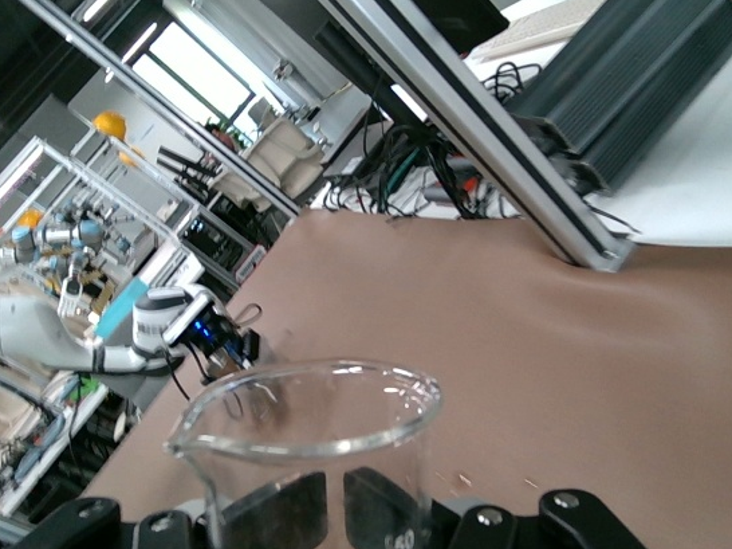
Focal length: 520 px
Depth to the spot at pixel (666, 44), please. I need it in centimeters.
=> 54.4 cm
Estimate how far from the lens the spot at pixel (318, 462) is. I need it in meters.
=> 0.101 m
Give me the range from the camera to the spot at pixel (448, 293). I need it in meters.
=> 0.691 m
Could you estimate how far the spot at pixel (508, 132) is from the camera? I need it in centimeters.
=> 44.4 cm
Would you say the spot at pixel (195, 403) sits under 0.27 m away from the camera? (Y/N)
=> Y
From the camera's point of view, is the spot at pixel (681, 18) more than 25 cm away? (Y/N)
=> Y
